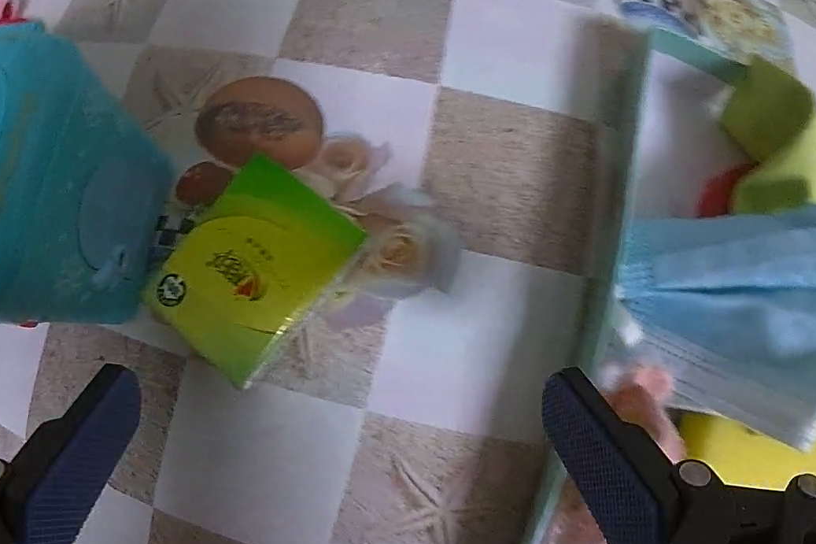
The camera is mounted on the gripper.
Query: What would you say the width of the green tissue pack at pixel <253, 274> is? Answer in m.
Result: Approx. 0.062 m
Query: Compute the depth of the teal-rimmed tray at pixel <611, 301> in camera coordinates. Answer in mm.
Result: Approx. 126 mm
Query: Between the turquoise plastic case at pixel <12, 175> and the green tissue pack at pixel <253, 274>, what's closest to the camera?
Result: The turquoise plastic case
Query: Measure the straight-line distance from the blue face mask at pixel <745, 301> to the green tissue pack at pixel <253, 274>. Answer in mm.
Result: Approx. 153 mm
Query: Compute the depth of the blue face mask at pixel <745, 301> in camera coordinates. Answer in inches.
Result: Approx. 4.1 in
